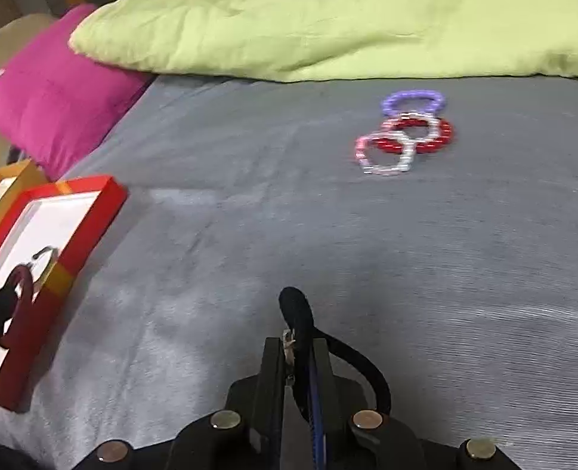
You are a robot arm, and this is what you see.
Prompt: Depth comparison between the tray seen at column 88, row 237 and the point at column 161, row 49: which is farther?
Response: the point at column 161, row 49

Prompt: Which sits closer to the camera, the point at column 160, row 260 or the point at column 206, row 61, in this frame?
Response: the point at column 160, row 260

Prompt: Next: the point at column 52, row 3 or the point at column 416, row 260, which is closer to the camera?
Response: the point at column 416, row 260

Prompt: What's the depth of the point at column 155, row 371 in this frame? Roughly is fine.
Response: 22 cm

Prompt: Looking at this photo, what's the depth of the point at column 568, row 209? Roughly is fine.
Response: 20 cm

Prompt: How far from the point at column 568, row 209 is the tray seen at column 88, row 237? Roughly is fine.
Response: 42 cm

